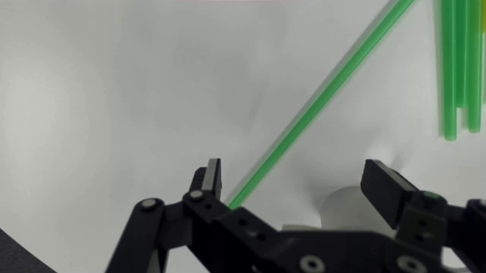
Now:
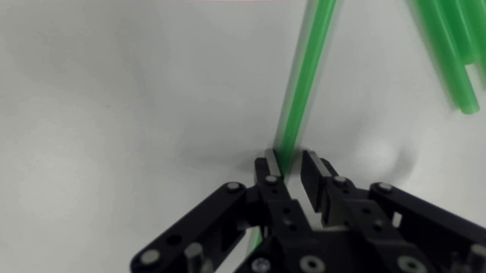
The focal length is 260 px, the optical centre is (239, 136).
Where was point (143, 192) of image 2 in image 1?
[208, 134]
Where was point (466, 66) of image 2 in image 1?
[457, 108]
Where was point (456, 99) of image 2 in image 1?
[444, 129]
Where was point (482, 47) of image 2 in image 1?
[469, 99]
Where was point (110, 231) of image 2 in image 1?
[165, 159]
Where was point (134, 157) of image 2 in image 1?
[216, 104]
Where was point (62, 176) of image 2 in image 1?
[153, 103]
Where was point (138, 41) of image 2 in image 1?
[262, 25]
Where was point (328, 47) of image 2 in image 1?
[381, 69]
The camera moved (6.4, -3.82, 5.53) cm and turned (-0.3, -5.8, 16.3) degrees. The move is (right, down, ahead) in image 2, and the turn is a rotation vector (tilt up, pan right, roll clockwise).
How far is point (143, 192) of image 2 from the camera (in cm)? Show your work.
Match in image 1: (208, 134)
Lens distortion: small
Corrected for the turn = (208, 134) rotated by (0.3, 5.8, -16.3) degrees = (235, 138)
Shift in x = 235 - 143 = 92 px
Pixels from centre = 235 - 239 = -4 px
Depth = (focal length * move right - pixels from centre * move ahead) / shift = (260 * 6.4 - (-4) * 5.53) / 92 = (1664 - (-22.12)) / 92 = 1686.12 / 92 = 18.3 cm
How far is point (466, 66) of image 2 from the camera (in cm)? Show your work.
Match in image 1: (457, 108)
Lens distortion: small
Corrected for the turn = (457, 108) rotated by (0.3, 5.8, -16.3) degrees = (487, 34)
Shift in y = 34 - 66 = -32 px
Pixels from centre = 34 - 136 = -102 px
Depth = (focal length * move down - pixels from centre * move ahead) / shift = (260 * (-3.82) - (-102) * 5.53) / (-32) = (-993.2 - (-564.06)) / (-32) = -429.14 / (-32) = 13.4 cm
